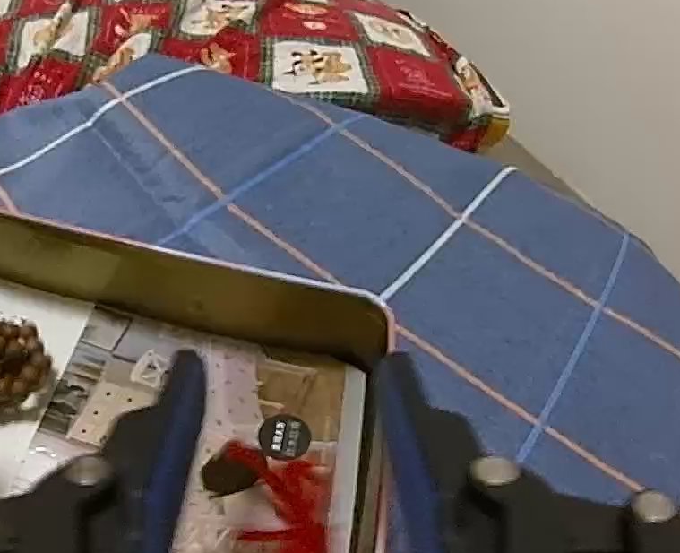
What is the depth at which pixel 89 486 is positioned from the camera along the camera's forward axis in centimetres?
7.2

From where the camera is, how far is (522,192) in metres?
0.333

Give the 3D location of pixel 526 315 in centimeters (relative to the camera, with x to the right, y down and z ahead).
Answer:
(9.3, 2.1, 26.3)

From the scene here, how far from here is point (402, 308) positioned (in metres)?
0.253

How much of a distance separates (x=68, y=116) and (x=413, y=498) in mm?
283

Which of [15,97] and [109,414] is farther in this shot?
[15,97]

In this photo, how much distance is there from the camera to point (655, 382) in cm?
24.5

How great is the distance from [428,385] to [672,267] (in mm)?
1219

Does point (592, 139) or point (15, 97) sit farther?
point (592, 139)

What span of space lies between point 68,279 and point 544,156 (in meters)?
1.428

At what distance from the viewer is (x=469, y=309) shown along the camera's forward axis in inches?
10.26

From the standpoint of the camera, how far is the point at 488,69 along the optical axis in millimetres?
1484

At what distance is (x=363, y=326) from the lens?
198mm

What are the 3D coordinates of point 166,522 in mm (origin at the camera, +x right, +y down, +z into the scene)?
(-26, 39, 77)

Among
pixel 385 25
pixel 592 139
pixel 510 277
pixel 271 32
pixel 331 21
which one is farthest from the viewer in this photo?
pixel 592 139

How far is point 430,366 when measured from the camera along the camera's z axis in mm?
232

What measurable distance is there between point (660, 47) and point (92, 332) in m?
1.283

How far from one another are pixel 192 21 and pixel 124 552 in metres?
0.439

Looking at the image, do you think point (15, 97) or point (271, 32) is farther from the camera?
point (271, 32)

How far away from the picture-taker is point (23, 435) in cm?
16.7

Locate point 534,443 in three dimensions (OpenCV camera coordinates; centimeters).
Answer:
(8.2, 7.0, 21.3)

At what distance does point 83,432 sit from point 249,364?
70 mm

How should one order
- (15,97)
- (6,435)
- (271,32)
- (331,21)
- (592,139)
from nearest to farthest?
(6,435) < (15,97) < (271,32) < (331,21) < (592,139)
